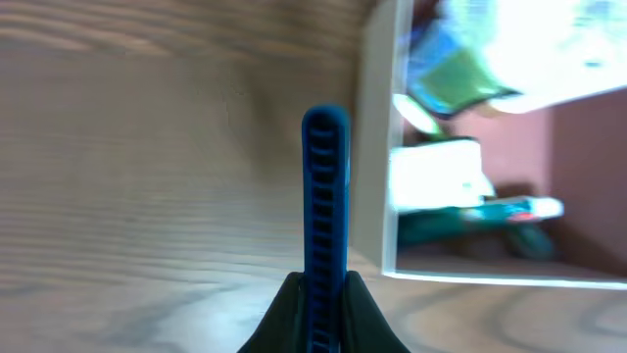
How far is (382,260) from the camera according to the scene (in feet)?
0.579

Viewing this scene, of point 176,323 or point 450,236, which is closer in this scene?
point 176,323

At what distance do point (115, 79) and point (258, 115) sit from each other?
112 millimetres

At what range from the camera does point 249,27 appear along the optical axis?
261 millimetres

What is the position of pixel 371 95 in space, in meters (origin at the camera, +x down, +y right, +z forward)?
(-0.058, 0.040, 0.228)

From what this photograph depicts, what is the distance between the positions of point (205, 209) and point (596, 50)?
27.1 centimetres

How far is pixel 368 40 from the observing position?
0.257 m

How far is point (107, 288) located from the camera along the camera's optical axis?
0.779 feet

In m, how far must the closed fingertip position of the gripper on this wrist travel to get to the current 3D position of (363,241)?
0.126

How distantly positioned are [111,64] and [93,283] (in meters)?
0.168

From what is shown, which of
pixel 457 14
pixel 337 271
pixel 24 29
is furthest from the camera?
pixel 24 29

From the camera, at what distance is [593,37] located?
174 mm

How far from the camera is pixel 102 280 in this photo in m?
0.237

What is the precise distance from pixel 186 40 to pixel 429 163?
0.214 meters

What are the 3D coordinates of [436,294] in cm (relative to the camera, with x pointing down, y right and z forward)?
(10.3, 10.5, 27.7)

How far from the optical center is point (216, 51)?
0.840 ft

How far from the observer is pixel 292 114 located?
26.4cm

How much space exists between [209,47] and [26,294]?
0.749 ft

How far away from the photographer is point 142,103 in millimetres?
246

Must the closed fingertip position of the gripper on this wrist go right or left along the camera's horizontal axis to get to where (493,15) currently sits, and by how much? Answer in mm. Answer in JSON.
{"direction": "right", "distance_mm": 98}

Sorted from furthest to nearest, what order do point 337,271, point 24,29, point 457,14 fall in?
point 24,29
point 457,14
point 337,271

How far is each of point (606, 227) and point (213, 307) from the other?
0.303m

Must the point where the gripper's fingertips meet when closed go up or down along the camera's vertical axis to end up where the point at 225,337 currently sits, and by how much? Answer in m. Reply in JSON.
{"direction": "down", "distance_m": 0.093}

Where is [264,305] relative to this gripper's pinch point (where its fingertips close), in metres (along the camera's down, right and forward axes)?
(0.069, -0.041, 0.160)

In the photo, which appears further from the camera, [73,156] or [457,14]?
[73,156]

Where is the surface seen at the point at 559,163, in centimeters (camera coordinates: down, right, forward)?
(-1.2, 21.4, 27.6)
